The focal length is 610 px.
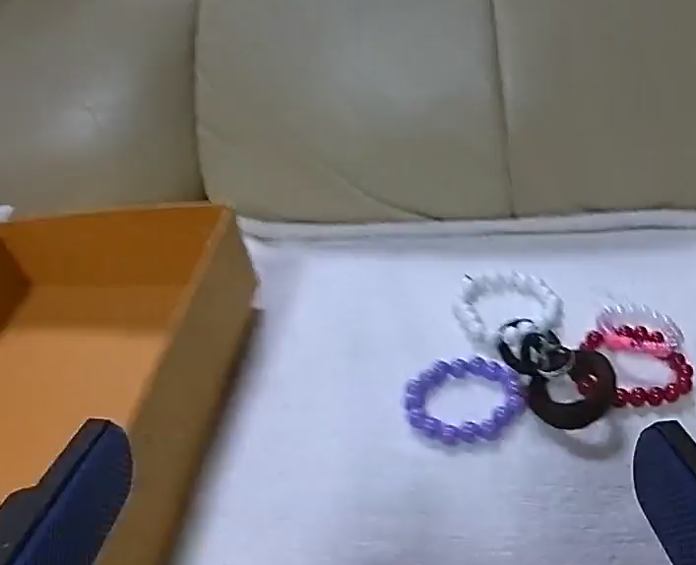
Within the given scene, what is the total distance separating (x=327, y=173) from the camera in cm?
42.8

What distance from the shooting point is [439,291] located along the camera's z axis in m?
0.358

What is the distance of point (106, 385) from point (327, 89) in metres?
0.253

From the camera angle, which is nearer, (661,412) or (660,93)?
(661,412)

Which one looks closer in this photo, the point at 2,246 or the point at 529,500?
the point at 529,500

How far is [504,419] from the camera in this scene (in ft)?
0.896

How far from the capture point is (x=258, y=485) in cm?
26.5

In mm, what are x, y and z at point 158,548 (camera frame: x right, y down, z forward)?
(-82, 115, 235)

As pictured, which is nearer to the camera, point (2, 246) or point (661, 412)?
point (661, 412)

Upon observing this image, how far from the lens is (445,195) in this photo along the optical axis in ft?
1.337

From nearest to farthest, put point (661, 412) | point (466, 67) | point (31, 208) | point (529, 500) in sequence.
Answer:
point (529, 500)
point (661, 412)
point (466, 67)
point (31, 208)

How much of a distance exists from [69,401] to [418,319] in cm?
20.6

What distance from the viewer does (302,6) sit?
427 mm

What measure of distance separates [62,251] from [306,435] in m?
0.219

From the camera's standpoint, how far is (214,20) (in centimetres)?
46.4

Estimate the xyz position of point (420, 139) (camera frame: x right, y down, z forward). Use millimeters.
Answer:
(49, -98, 403)

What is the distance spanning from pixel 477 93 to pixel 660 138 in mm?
133

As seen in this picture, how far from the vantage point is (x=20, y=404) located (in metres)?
0.317

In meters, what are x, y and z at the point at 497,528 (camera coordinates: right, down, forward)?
(0.061, 0.103, 0.233)

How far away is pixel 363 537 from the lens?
23.8cm

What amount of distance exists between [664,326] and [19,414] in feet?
1.226

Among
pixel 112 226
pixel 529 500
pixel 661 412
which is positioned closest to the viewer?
pixel 529 500

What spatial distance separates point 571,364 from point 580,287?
79 mm
